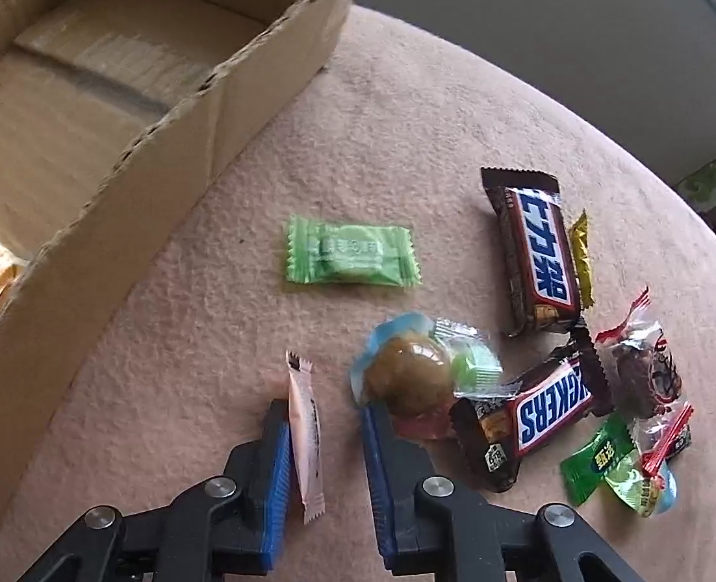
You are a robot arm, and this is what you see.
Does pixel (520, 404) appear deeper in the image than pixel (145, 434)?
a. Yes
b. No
a
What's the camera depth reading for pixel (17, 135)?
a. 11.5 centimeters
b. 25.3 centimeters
a
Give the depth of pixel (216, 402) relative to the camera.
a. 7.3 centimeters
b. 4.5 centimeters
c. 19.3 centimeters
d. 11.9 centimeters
d
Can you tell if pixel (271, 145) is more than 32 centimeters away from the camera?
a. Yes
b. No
b
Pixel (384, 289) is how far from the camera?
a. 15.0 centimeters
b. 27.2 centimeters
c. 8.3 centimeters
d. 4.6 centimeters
a
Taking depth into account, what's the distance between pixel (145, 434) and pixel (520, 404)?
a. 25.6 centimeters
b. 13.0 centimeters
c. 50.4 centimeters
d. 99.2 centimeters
b
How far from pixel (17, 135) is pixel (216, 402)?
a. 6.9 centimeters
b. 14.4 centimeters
b
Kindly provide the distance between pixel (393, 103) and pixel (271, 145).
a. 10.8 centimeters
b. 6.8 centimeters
b
